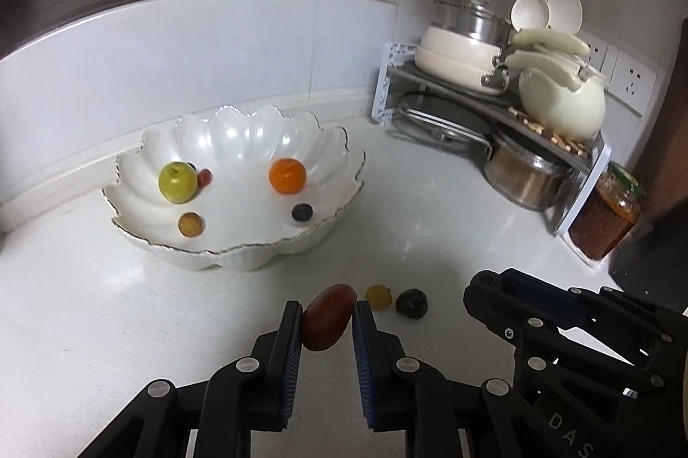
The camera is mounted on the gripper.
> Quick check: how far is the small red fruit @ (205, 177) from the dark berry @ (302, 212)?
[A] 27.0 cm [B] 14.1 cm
[B] 14.1 cm
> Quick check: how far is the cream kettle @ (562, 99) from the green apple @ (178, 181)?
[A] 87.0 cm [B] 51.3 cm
[B] 51.3 cm
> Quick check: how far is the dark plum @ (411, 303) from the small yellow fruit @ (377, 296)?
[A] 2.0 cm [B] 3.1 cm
[B] 3.1 cm
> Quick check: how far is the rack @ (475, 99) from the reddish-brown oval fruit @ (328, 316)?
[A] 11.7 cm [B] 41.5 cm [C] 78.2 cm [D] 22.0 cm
[B] 41.5 cm
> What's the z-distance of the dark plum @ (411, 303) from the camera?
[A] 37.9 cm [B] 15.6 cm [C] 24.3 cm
[C] 24.3 cm
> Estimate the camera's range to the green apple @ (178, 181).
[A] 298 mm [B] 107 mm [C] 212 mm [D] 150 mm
[A] 298 mm
